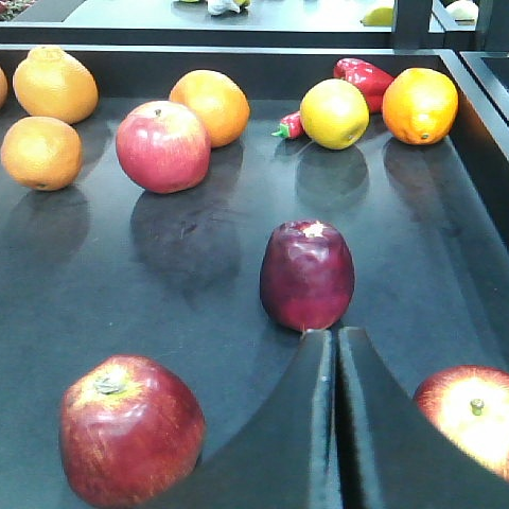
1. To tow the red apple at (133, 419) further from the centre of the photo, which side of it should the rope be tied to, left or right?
Left.
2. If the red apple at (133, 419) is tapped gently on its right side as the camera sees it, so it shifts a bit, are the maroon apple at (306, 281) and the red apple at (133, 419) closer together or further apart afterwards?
Further apart.
